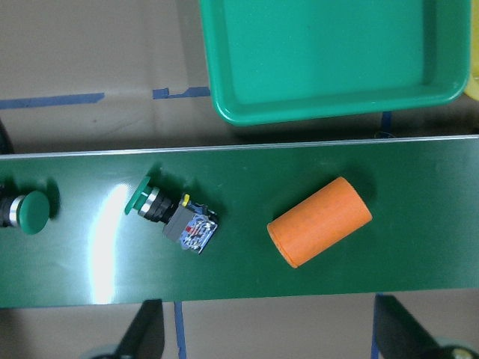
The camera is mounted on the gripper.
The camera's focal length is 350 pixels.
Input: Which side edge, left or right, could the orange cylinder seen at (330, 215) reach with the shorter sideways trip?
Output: Right.
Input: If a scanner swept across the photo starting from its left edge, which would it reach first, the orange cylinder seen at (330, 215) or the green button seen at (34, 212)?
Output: The green button.
